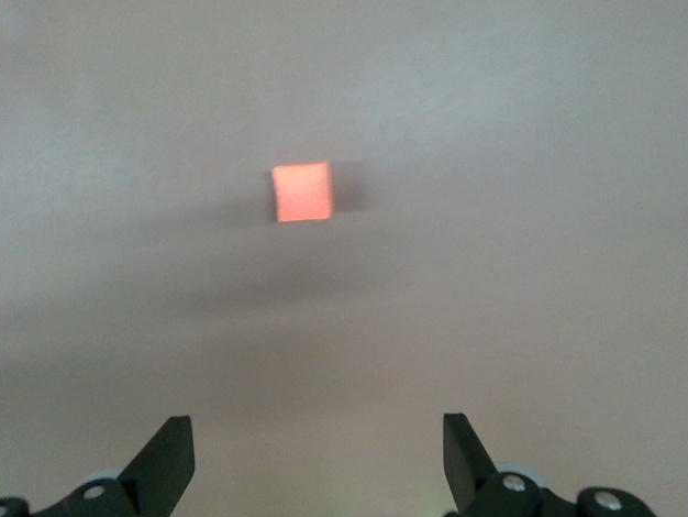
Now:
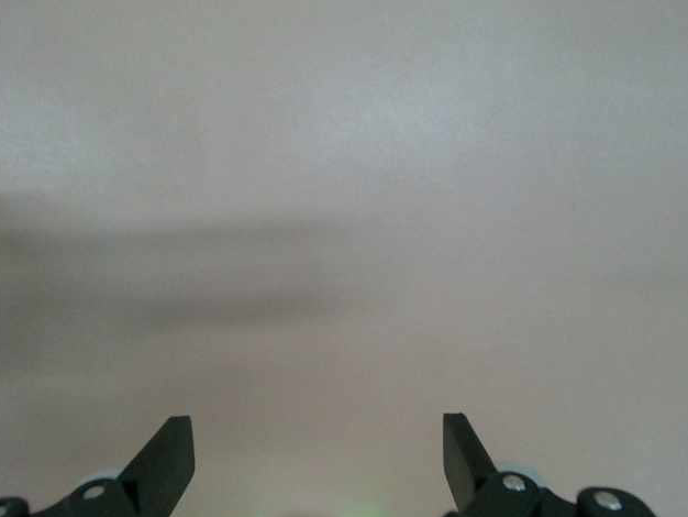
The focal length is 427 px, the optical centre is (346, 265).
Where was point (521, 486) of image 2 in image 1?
on the gripper
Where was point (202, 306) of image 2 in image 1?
[280, 335]
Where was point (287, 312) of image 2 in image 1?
[362, 335]
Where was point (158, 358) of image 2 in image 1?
[244, 385]
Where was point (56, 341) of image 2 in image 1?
[151, 376]
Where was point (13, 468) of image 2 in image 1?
hidden
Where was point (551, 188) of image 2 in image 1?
[630, 188]
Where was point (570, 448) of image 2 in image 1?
[666, 450]
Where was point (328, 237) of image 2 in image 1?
[397, 259]
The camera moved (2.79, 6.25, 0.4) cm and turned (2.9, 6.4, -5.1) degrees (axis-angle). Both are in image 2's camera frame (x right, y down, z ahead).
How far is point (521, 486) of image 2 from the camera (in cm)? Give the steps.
Match in image 1: it moves with the camera, so can't triangulate
Depth: about 10.2 cm
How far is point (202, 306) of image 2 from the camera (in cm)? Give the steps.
Match in image 1: (280, 335)
Lens distortion: small
Without the rotation = (280, 335) rotated by (-2.9, -6.4, 5.1) degrees = (222, 351)
Parallax in y = 351 - 306 = 45 px
Pixels from centre = 351 - 265 = 86 px
Depth = (focal length * move down - pixels from centre * move ahead) / parallax = (427 * 6.25 - 86 * 0.4) / 45 = (2668.75 - 34.4) / 45 = 2634.35 / 45 = 58.5 cm
